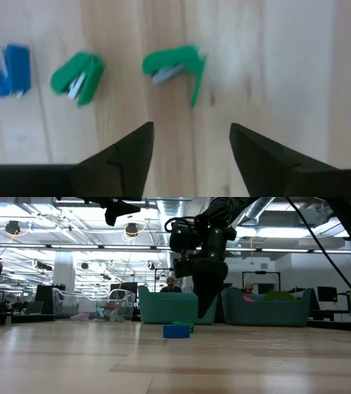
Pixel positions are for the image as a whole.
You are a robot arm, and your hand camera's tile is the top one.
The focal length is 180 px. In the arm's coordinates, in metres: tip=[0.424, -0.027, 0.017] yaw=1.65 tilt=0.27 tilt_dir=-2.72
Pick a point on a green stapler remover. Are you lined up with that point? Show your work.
Green stapler remover: pixel (176, 61)
Where the gripper would land: (194, 120)
Gap right in the picture ~ -0.012 m
Gap up in the picture ~ 0.043 m
Picture right, in the arm's axes = (cos(yaw), sin(yaw)) = (cos(1.65), sin(1.65)) = (-0.079, 0.997)
Picture up, in the arm's axes = (-sin(yaw), cos(yaw)) = (-0.997, -0.079)
Move = gap right * picture right + gap up * picture up = -0.012 * (-0.079, 0.997) + 0.043 * (-0.997, -0.079) = (-0.042, -0.015) m
New position = tip + move = (0.424, -0.027) + (-0.042, -0.015) = (0.382, -0.042) m
Length of the move = sqrt((-0.042)**2 + (-0.015)**2) = 0.045 m
Lined up (within 0.02 m)? 0.045 >= 0.02, so no
